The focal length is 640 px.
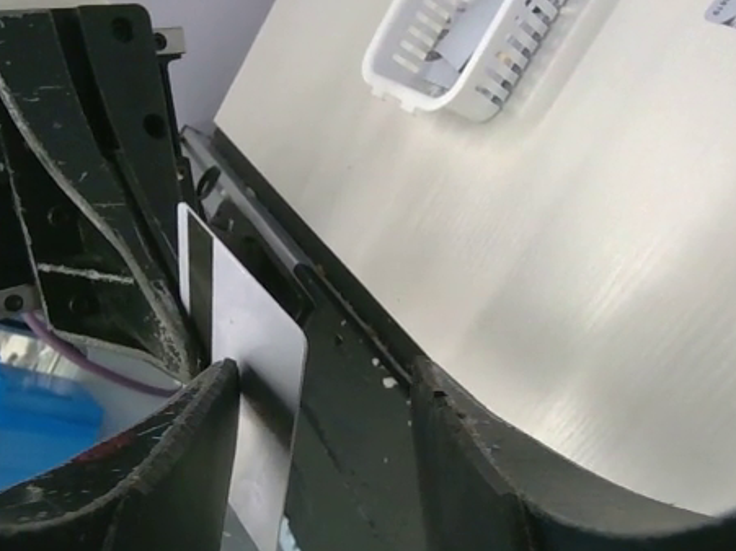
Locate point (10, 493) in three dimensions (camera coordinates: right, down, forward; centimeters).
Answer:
(-4.3, 2.6, 7.3)

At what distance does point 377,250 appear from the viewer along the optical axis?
40.9cm

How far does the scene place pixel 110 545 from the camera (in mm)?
60

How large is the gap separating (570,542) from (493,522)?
0.080 feet

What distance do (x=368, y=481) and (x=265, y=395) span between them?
22.8 centimetres

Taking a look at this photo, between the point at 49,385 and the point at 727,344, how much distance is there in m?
0.620

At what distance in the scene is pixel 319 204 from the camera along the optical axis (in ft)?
1.564

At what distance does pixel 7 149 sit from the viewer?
0.620 feet

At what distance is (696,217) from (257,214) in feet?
1.153

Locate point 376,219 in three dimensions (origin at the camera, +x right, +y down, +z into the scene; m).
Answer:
(0.005, -0.037, 0.419)

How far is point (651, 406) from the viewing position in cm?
25.1

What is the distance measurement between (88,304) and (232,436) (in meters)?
0.100

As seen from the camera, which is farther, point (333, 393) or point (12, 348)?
point (12, 348)

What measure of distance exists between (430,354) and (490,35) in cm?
16.8

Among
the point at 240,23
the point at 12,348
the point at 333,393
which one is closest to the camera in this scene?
the point at 333,393

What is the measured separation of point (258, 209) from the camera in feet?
1.770

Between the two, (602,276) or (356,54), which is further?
(356,54)

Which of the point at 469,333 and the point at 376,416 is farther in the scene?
the point at 376,416

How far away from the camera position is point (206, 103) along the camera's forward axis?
0.748 m

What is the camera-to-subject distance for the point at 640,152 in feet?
0.950

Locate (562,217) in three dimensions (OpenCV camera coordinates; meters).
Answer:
(0.093, -0.028, 0.310)

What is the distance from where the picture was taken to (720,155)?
0.261 m

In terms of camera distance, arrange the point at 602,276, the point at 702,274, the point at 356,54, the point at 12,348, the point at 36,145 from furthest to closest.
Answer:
the point at 12,348 > the point at 356,54 > the point at 602,276 > the point at 702,274 > the point at 36,145
